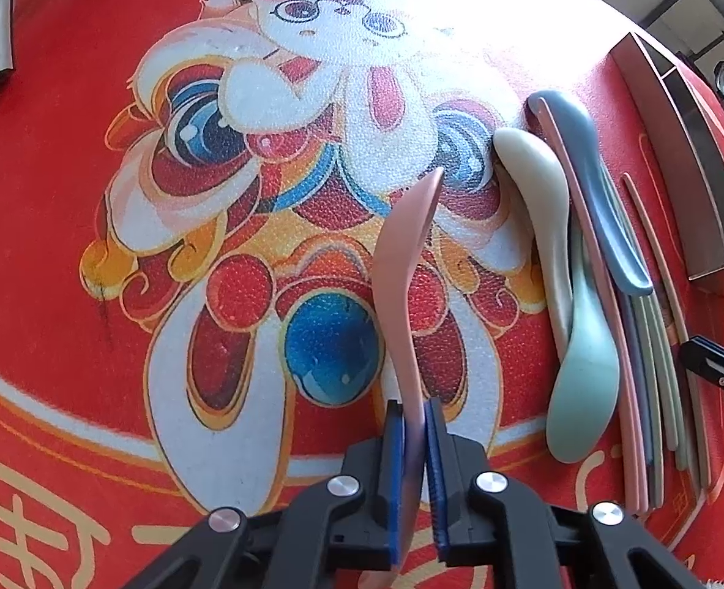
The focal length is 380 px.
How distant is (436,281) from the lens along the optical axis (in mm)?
147

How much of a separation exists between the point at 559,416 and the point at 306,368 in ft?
0.32

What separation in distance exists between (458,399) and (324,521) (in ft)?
0.27

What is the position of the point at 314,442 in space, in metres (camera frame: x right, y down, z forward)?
(-0.017, 0.049, 0.119)

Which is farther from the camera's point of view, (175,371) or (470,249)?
(470,249)

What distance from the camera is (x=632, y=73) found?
0.25 metres

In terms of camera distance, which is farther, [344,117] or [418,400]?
[344,117]

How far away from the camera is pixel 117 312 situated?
0.377 ft

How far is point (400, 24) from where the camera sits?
0.633 feet

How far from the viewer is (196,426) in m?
0.11

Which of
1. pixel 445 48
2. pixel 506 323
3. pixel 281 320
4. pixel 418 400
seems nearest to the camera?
pixel 418 400

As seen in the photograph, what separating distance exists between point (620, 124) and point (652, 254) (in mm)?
121

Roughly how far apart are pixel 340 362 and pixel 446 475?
0.06 meters

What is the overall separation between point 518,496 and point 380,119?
161mm

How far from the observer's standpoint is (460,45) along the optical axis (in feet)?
0.66

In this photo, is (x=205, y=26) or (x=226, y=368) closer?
(x=226, y=368)

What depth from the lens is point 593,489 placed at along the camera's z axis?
0.14m

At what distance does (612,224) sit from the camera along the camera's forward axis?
0.511 feet

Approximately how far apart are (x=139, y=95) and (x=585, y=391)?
23.9 centimetres

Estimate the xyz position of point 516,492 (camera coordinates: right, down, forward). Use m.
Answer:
(0.032, 0.042, 0.068)

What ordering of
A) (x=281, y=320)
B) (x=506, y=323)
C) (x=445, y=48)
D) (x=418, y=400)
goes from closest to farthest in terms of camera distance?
(x=418, y=400)
(x=281, y=320)
(x=506, y=323)
(x=445, y=48)

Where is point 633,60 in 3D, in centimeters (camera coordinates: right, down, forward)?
(25.3, -23.9, 24.3)

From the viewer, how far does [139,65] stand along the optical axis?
14.5 centimetres
